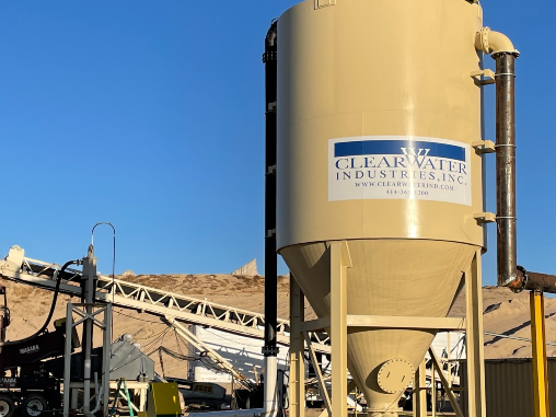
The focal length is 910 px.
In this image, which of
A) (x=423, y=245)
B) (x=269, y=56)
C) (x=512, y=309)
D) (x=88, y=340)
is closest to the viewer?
(x=423, y=245)

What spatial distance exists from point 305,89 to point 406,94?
1583 millimetres

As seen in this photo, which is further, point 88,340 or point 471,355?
point 88,340

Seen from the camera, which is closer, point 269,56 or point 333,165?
point 333,165

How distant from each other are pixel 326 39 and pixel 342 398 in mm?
5335

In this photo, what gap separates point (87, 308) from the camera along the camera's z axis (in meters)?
29.3

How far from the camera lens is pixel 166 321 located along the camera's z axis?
33.8m

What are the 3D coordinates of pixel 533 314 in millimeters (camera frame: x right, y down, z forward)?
(4025, 1670, 14160)

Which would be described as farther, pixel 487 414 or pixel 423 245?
pixel 487 414

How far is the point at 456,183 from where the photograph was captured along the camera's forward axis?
44.5ft

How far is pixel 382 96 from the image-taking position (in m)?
13.4

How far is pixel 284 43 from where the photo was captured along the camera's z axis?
48.1 feet

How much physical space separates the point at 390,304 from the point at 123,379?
69.8 ft

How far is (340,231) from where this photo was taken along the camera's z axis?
43.6 feet

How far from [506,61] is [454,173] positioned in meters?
2.18

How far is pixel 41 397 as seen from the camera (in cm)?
2975

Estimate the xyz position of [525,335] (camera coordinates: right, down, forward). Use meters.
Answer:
(15.79, 8.08, 57.23)

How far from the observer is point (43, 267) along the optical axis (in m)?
31.6

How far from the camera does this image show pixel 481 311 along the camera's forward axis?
1360 centimetres

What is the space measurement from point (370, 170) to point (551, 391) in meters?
6.93

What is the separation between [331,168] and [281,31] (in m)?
2.73

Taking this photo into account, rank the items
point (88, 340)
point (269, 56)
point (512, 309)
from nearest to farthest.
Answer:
point (269, 56) < point (88, 340) < point (512, 309)

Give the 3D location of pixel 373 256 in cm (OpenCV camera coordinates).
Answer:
(139, 70, 1320)
